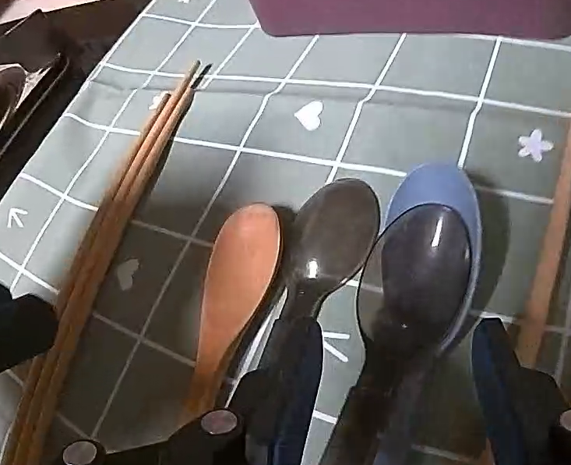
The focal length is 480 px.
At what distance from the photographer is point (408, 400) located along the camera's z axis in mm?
135

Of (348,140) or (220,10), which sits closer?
(348,140)

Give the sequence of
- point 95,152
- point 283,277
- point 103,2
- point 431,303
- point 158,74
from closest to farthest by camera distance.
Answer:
point 431,303
point 283,277
point 95,152
point 158,74
point 103,2

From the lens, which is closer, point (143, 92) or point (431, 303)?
point (431, 303)

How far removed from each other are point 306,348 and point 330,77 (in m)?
0.157

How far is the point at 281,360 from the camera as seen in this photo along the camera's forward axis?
0.106 metres

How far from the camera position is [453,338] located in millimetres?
140

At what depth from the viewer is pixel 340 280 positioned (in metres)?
0.167

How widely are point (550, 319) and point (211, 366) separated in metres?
0.114

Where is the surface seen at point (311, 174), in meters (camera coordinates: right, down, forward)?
(0.011, -0.024, 0.198)

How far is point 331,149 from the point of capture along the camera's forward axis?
20.0cm

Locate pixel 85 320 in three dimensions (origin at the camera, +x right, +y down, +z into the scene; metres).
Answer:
(-0.091, 0.039, 0.198)

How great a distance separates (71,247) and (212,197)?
84 mm

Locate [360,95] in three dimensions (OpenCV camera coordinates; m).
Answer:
(0.033, -0.063, 0.213)

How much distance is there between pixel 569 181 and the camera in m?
0.151

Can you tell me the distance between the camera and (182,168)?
0.228m

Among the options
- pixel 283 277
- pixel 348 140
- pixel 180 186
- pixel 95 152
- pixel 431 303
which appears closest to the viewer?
pixel 431 303

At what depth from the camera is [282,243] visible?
175 mm

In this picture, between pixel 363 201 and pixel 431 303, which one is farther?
pixel 363 201

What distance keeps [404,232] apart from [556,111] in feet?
0.300

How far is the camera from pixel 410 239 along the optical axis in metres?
0.147

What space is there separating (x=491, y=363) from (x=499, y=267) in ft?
0.205

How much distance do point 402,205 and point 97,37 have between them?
30.9 centimetres
